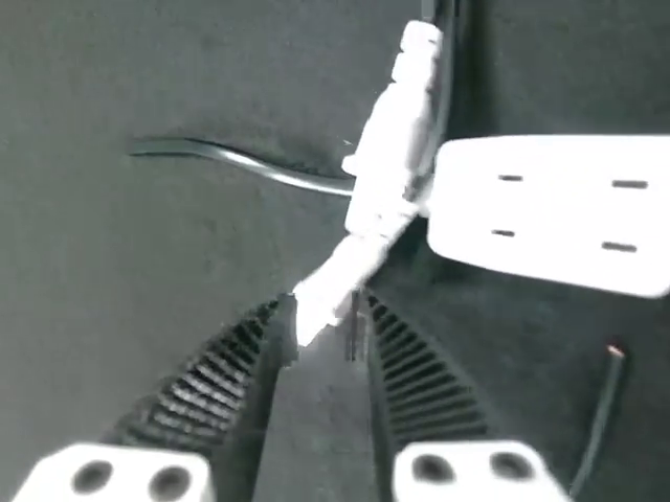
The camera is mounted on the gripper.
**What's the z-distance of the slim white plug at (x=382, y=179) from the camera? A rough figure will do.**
Seen from the camera, the slim white plug at (x=382, y=179) lies at a depth of 0.12 meters.

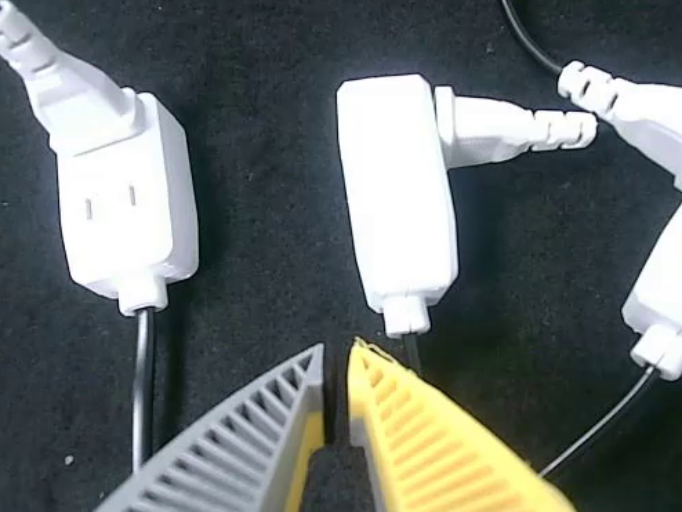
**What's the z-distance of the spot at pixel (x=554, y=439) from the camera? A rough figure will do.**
Seen from the camera, the spot at pixel (x=554, y=439) lies at a depth of 0.14 meters.

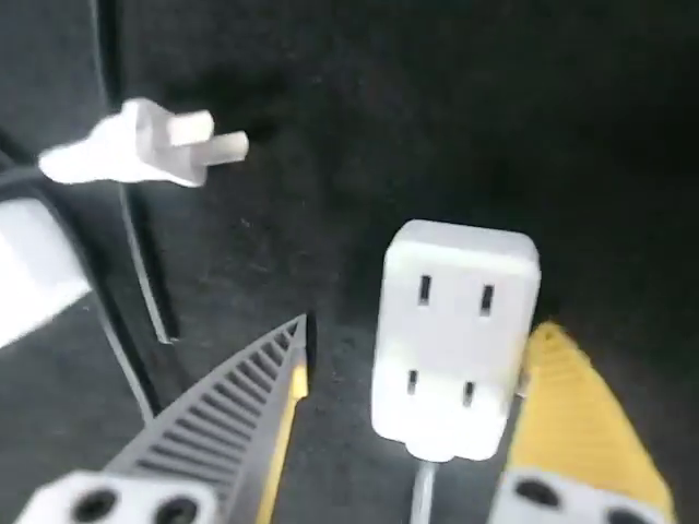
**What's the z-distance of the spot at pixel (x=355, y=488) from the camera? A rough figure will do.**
Seen from the camera, the spot at pixel (x=355, y=488) lies at a depth of 0.14 meters.

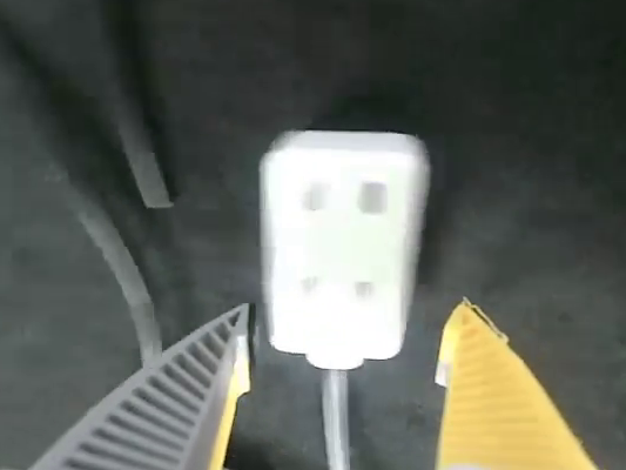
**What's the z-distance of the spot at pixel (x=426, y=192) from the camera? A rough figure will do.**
Seen from the camera, the spot at pixel (x=426, y=192) lies at a depth of 0.13 meters.

